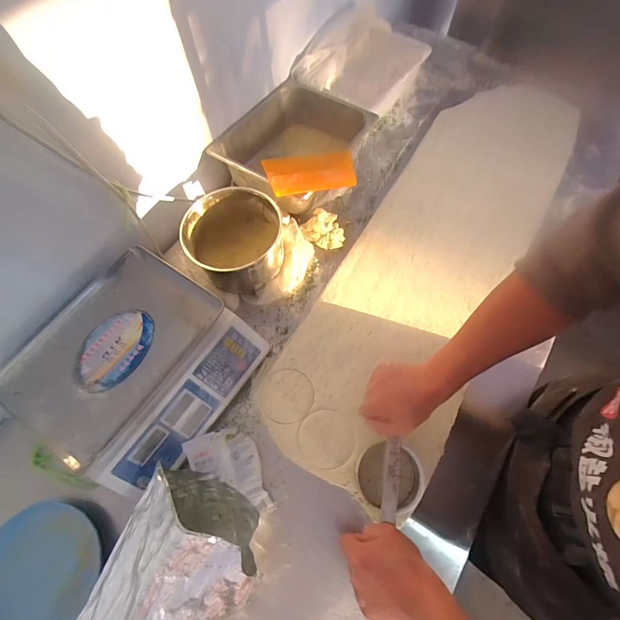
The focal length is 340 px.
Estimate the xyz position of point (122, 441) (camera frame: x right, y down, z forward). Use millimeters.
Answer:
(-302, 212, 554)

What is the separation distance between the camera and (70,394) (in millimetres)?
566

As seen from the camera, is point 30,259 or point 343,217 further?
point 343,217

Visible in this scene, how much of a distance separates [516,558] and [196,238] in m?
0.803

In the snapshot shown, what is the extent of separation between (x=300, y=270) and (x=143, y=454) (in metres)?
0.453

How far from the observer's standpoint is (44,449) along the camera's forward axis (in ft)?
1.731

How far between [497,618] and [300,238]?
1.388m

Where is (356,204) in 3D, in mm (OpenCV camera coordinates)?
(110, -252, 819)

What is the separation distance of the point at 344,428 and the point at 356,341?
0.540 ft

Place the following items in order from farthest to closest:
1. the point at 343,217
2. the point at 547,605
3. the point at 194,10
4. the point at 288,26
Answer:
1. the point at 288,26
2. the point at 343,217
3. the point at 194,10
4. the point at 547,605

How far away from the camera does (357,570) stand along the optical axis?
45.5 centimetres

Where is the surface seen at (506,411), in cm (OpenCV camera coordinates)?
(47.6, 24.7, 83.2)

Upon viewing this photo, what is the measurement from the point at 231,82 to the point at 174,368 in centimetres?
61.4

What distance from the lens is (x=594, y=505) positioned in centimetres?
31.9

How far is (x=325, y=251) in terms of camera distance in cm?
78.1

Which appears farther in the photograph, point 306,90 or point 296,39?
point 296,39

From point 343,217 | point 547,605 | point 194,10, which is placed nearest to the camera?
point 547,605

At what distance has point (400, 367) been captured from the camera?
1.782 ft

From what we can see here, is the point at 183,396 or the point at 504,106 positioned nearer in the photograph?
the point at 183,396

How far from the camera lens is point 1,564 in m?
0.627

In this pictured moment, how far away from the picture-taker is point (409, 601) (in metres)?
0.417

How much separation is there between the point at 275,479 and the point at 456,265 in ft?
1.885

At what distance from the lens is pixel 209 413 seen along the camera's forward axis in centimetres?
61.2
